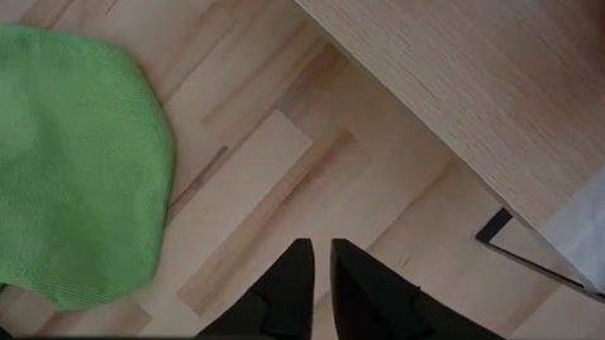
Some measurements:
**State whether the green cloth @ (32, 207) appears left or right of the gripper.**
left

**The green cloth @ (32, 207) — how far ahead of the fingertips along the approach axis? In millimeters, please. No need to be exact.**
189

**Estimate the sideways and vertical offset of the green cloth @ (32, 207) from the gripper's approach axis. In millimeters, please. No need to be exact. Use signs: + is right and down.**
-204, 62

